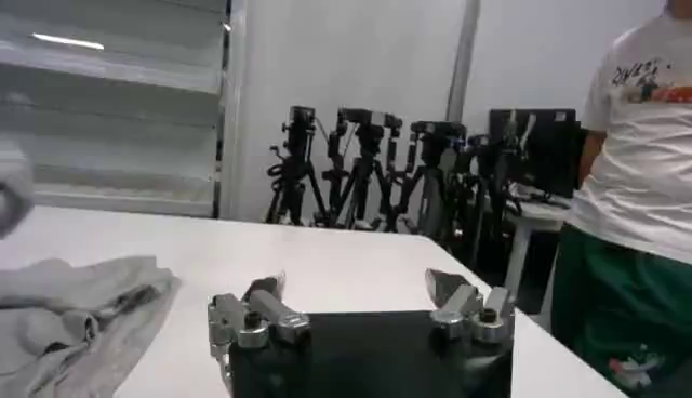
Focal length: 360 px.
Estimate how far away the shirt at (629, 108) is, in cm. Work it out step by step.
Actual span ≈ 50.8 cm
Edges: (629, 31), (629, 247)
Apparent span = 247 - 31 = 216 px
Distance = focal length * actual span / apparent span = 360 * 50.8 / 216 = 84.7 cm
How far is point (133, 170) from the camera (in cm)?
134.1
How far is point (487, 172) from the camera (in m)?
1.497
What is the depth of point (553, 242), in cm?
148.3
